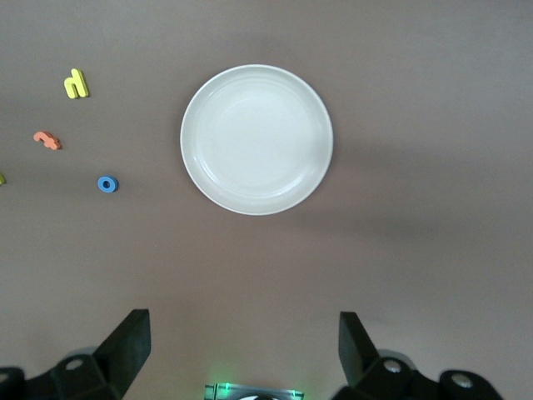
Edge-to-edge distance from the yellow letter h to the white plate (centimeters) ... 13 cm
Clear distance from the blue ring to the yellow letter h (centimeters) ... 11 cm
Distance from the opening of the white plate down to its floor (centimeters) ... 2 cm
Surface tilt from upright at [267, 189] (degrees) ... 82°
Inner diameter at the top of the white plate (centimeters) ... 19 cm
